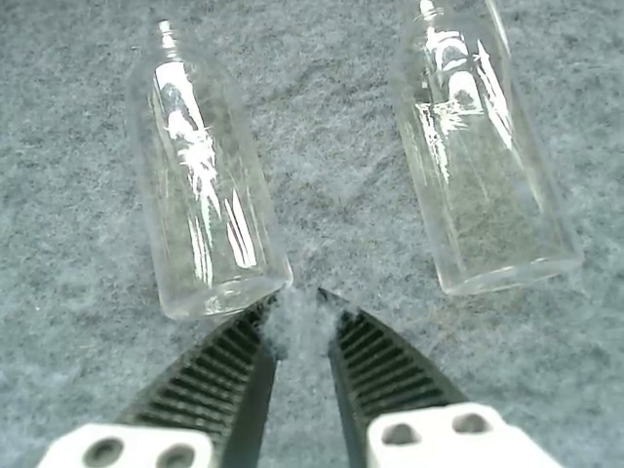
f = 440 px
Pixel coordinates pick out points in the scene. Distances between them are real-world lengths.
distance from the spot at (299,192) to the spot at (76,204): 3.6 inches
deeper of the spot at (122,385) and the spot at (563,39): The spot at (563,39)
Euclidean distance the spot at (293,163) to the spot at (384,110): 1.7 inches
